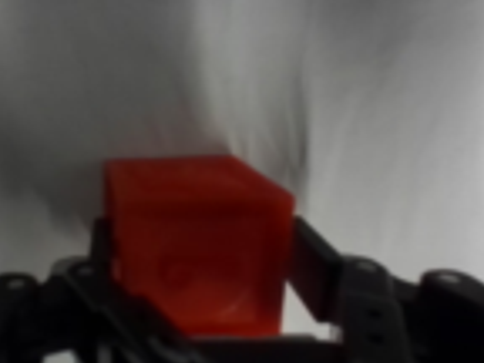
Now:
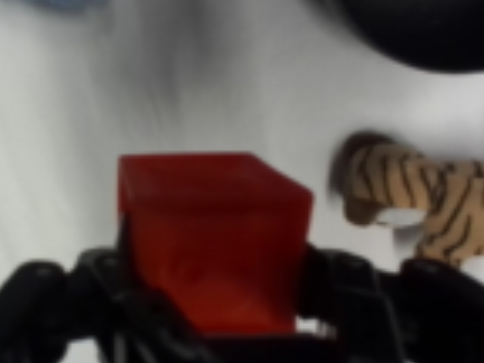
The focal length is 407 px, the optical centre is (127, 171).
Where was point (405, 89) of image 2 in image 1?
out of view
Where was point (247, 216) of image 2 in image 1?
moved
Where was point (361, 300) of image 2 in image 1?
on the gripper
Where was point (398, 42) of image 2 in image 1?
out of view
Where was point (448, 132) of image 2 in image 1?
out of view
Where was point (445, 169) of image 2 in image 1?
out of view
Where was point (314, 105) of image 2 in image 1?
out of view
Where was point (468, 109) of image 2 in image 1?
out of view
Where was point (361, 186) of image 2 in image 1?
out of view
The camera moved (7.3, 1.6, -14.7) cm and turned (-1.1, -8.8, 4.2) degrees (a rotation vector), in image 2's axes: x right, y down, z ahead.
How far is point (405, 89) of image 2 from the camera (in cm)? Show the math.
Match in image 1: out of view, so can't triangulate
Depth ≈ 28.8 cm
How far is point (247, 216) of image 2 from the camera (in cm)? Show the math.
Match in image 1: it moved, so can't triangulate
Depth ≈ 12.4 cm
